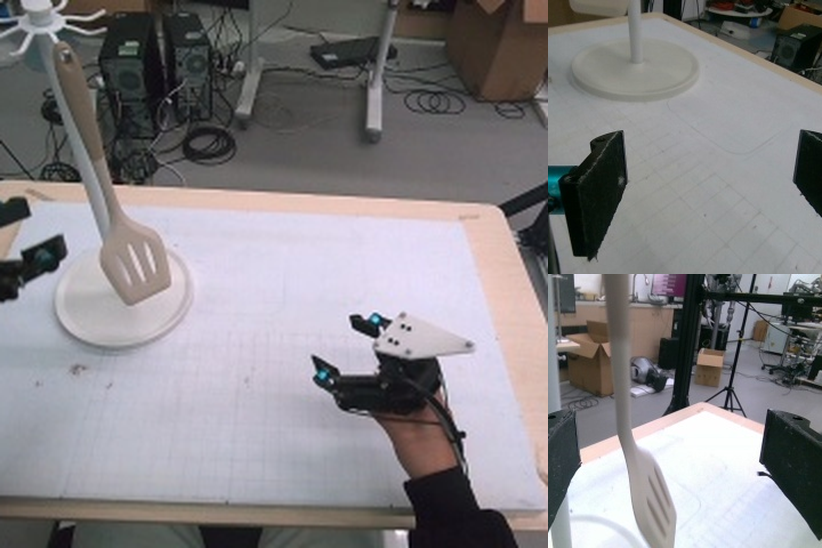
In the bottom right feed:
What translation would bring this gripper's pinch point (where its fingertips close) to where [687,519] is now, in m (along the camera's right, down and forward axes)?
(0.011, 0.168, 0.291)

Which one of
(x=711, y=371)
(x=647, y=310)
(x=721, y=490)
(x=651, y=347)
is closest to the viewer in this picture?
(x=721, y=490)

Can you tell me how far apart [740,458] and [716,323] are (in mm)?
3253

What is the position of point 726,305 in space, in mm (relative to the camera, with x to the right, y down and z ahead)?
(593, -1545, 3736)

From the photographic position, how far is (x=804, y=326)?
12.449 ft

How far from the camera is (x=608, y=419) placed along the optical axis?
188.9 cm

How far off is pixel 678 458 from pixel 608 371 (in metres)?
1.855

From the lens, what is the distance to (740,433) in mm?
699

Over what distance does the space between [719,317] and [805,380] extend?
1.396m

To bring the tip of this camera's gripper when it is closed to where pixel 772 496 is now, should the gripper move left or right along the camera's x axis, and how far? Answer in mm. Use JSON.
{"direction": "right", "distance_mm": 167}

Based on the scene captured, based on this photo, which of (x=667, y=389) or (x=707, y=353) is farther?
(x=707, y=353)

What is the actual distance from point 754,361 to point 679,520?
4235mm

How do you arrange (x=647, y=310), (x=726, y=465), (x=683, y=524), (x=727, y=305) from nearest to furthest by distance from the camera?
(x=683, y=524), (x=726, y=465), (x=647, y=310), (x=727, y=305)

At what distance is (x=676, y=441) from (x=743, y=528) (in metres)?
0.259

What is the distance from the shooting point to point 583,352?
6.826ft

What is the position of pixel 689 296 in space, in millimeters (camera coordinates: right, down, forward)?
(19, -649, 1411)

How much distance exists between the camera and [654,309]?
313.4 centimetres

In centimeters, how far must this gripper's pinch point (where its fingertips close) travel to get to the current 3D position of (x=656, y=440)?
49.7

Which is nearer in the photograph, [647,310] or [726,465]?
[726,465]

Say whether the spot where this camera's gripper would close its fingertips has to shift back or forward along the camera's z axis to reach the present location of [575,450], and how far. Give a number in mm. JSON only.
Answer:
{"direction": "back", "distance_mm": 23}

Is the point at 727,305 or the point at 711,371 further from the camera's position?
the point at 727,305

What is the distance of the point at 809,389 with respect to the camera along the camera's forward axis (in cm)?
337.1

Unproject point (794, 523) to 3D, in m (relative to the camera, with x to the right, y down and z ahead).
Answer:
(0.178, 0.185, 0.438)

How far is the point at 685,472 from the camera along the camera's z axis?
0.510 m

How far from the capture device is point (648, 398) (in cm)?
237.0

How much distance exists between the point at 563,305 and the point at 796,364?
126.23 inches

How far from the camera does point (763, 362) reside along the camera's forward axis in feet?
14.080
